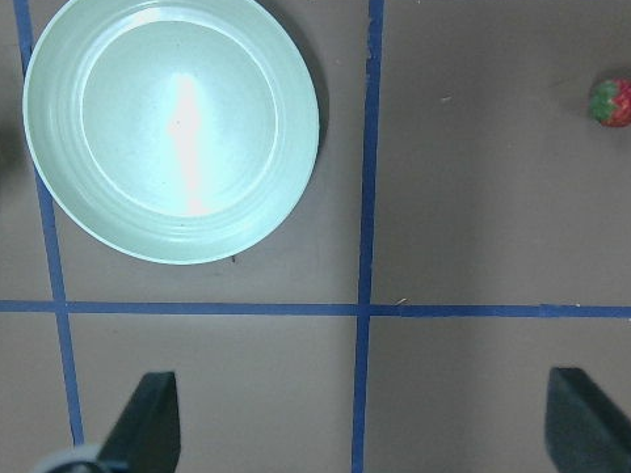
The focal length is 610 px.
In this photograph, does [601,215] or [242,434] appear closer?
[601,215]

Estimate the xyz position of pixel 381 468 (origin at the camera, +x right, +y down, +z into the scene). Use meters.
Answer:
(0.057, 0.201, 0.531)

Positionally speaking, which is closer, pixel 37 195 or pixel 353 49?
pixel 353 49

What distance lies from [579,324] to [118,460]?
445 mm

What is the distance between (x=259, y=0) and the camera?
406mm

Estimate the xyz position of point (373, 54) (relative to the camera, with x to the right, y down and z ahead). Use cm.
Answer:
(3.9, -12.4, 41.6)

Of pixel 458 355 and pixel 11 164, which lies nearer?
pixel 11 164

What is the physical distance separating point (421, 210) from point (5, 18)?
1.038ft

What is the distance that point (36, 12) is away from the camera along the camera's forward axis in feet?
1.346

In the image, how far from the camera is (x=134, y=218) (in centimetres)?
44.5

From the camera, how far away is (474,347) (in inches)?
19.28

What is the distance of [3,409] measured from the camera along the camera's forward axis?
0.515 metres

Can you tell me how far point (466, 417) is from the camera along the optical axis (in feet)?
1.679

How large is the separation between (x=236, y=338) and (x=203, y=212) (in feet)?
0.359

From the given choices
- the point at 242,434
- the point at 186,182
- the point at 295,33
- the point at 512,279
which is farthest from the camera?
the point at 242,434

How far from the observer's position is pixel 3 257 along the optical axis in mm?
469

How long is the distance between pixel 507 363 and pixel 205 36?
339 mm

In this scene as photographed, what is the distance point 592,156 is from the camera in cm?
43.7

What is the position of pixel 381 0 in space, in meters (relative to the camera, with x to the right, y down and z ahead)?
(0.043, -0.156, 0.405)

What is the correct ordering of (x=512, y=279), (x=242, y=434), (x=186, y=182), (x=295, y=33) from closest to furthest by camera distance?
(x=295, y=33) < (x=186, y=182) < (x=512, y=279) < (x=242, y=434)

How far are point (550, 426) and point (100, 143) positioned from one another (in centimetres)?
37.1

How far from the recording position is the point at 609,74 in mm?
418

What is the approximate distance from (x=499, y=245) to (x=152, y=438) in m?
0.380
